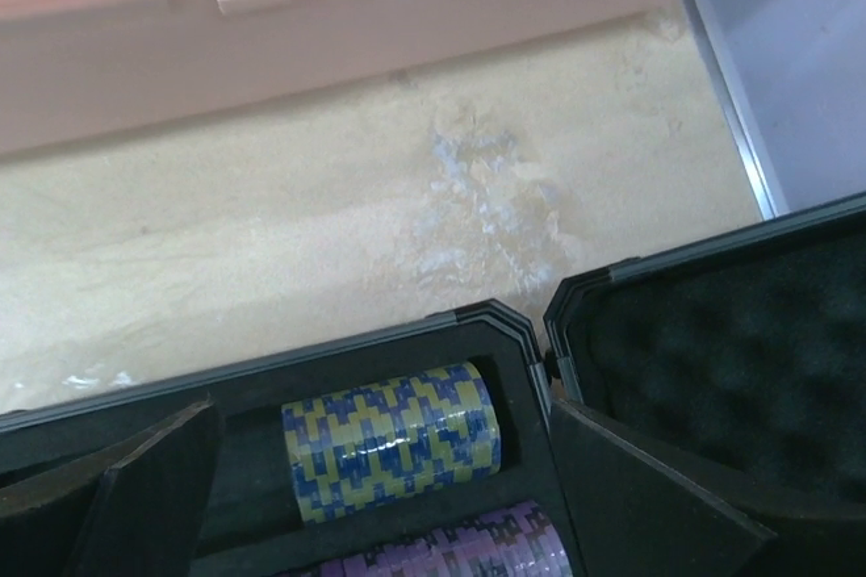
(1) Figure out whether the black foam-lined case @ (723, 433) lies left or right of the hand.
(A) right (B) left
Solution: A
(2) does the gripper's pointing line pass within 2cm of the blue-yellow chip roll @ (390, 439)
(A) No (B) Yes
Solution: A
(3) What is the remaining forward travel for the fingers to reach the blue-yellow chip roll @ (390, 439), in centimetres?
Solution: 1.1cm
